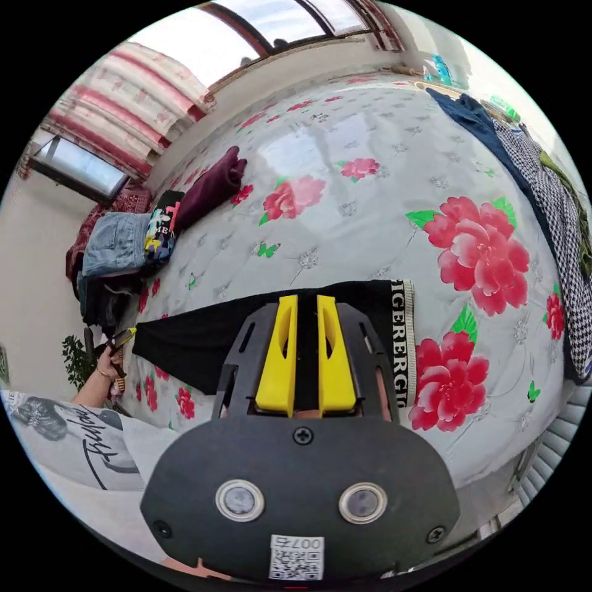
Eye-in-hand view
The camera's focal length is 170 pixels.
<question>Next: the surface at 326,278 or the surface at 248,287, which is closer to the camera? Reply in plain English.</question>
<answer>The surface at 326,278 is closest.</answer>
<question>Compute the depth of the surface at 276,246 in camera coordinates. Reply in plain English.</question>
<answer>I'd say 33 centimetres.</answer>
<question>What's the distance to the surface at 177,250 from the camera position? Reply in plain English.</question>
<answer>The camera is 56 centimetres from the surface at 177,250.</answer>
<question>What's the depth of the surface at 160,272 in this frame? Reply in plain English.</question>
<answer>Estimated at 60 centimetres.</answer>
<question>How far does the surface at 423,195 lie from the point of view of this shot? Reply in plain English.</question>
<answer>It's roughly 23 centimetres from the lens.</answer>
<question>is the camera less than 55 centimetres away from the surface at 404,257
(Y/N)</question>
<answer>Y</answer>
